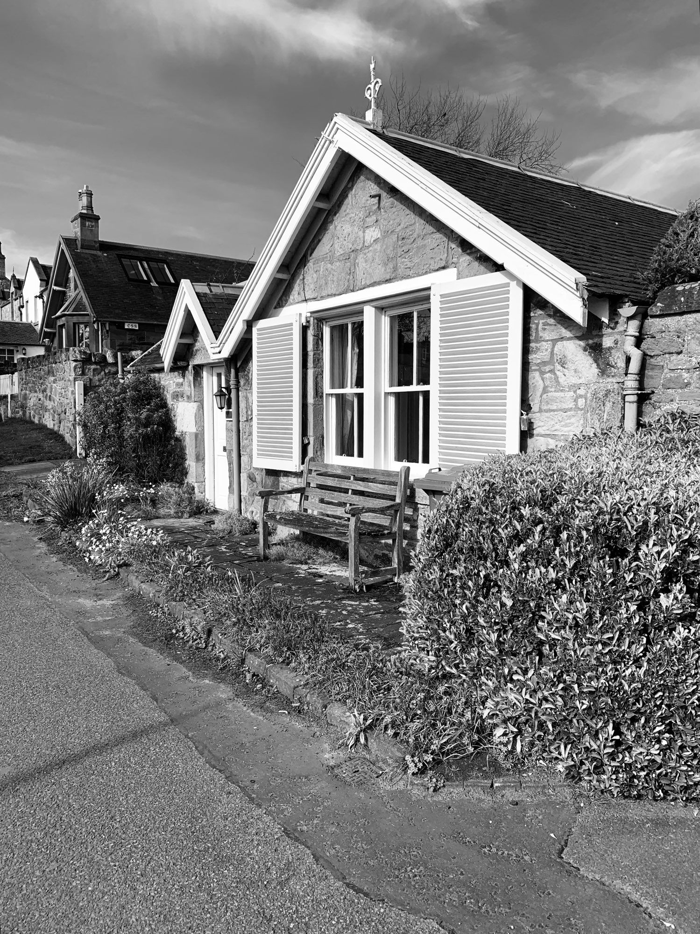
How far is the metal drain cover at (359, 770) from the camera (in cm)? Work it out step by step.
Opposite edges: (333, 774), (382, 771)
Real size ≈ 24.5 cm
Size in the image = √((382 − 333)² + (774 − 771)²) = 49 px
Focal length ≈ 710 px
Depth = focal length × real size / size in the image = 710 × 24.5 / 49 = 355.0 cm
